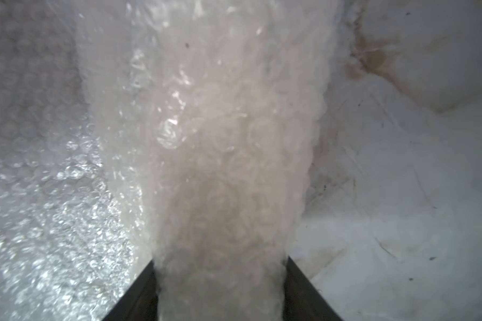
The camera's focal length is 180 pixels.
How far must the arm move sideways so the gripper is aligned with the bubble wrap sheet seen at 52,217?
left: 13.1 cm
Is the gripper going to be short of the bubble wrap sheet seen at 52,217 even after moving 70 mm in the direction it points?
no
